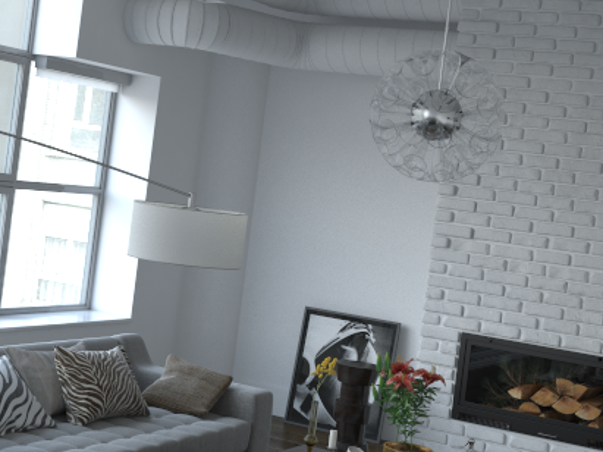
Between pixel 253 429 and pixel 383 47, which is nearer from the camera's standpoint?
pixel 253 429

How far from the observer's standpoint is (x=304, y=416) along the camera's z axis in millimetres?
8652

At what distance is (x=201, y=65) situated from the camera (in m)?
8.77

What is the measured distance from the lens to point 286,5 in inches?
327

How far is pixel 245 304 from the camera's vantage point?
9030 millimetres

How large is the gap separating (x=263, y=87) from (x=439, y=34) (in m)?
1.48

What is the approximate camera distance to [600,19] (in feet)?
24.3

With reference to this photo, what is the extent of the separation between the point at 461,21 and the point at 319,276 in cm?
205

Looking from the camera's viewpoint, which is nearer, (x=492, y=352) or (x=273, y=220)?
(x=492, y=352)

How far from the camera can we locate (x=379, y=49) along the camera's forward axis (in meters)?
8.11

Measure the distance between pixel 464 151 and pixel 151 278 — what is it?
12.4 feet

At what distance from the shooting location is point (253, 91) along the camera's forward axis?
890cm

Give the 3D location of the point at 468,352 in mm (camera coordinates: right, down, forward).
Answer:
(976, 740, 7719)

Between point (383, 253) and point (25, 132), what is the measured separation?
34170 mm

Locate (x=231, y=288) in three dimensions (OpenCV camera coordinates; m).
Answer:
(-0.49, 0.43, 8.96)

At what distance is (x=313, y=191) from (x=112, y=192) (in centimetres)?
136

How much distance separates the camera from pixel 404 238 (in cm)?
854

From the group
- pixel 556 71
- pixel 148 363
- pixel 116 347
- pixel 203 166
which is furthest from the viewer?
pixel 203 166

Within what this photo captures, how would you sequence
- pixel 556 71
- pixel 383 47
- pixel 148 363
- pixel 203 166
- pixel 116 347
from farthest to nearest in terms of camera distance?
1. pixel 203 166
2. pixel 383 47
3. pixel 556 71
4. pixel 148 363
5. pixel 116 347

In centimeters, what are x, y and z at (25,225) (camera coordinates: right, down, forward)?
(-896, -2, 4193)

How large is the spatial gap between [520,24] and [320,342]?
251 centimetres

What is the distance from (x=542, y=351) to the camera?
24.7 feet

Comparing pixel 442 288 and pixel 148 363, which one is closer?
pixel 148 363
